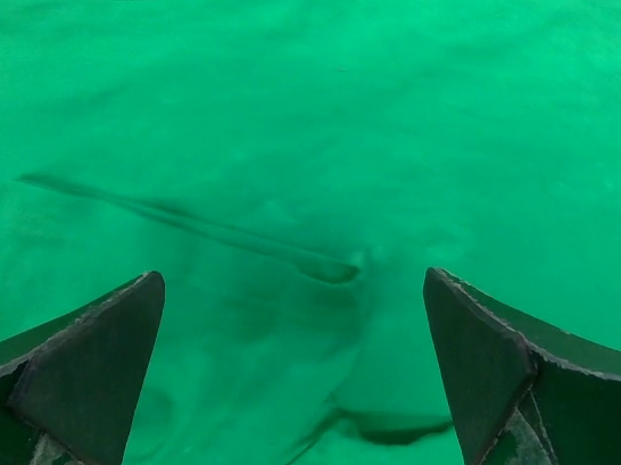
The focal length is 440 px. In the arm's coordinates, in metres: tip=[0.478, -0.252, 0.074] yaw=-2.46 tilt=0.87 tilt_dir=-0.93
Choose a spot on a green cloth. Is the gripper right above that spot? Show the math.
Green cloth: pixel (287, 119)
Where the gripper would land: (292, 260)
Error right in the image ≈ -0.003 m
Error up in the image ≈ 0.064 m
Image right, in the arm's axes = (cos(yaw), sin(yaw)) = (cos(-2.46), sin(-2.46)) = (-0.777, -0.630)
Image up, in the arm's axes = (-sin(yaw), cos(yaw)) = (0.630, -0.777)
Move = error right × image right + error up × image up = -0.003 × (-0.777, -0.630) + 0.064 × (0.630, -0.777) = (0.043, -0.048) m
New position = tip + move = (0.478, -0.252) + (0.043, -0.048) = (0.521, -0.300) m
Distance to move = √(0.043² + (-0.048)²) = 0.064 m
Lined up (within 0.02 m)? 0.064 ≥ 0.02, so no
